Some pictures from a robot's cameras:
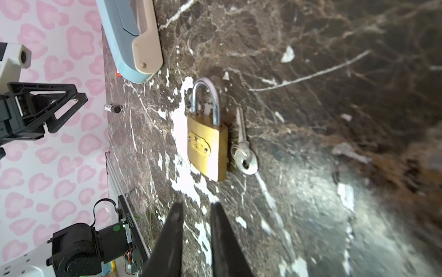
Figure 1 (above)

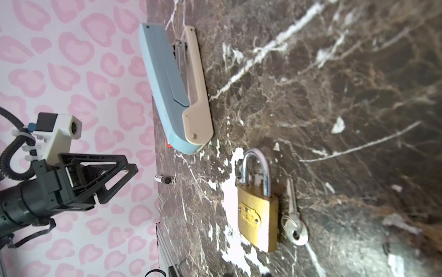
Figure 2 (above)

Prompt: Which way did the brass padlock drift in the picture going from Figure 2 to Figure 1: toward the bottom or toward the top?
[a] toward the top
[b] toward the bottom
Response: [a] toward the top

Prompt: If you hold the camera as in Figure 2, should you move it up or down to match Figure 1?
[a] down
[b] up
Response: [a] down

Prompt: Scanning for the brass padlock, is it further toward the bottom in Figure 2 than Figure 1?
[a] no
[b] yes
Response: [b] yes

